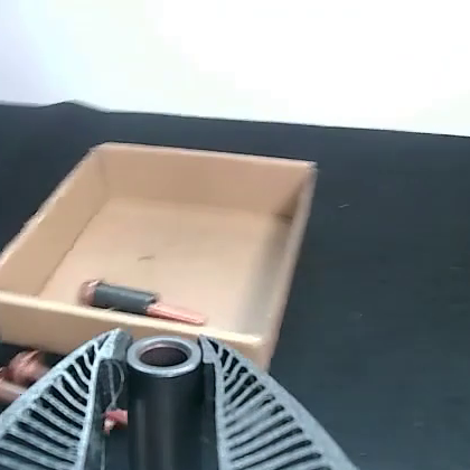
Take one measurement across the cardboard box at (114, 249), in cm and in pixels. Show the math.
Real span ≈ 16.5 cm
Edges: (11, 240), (293, 267)
Span in the image = √((293 − 11)² + (267 − 240)²) = 283 px
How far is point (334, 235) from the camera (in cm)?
34.3
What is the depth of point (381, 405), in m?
0.246
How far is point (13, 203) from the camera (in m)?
0.401
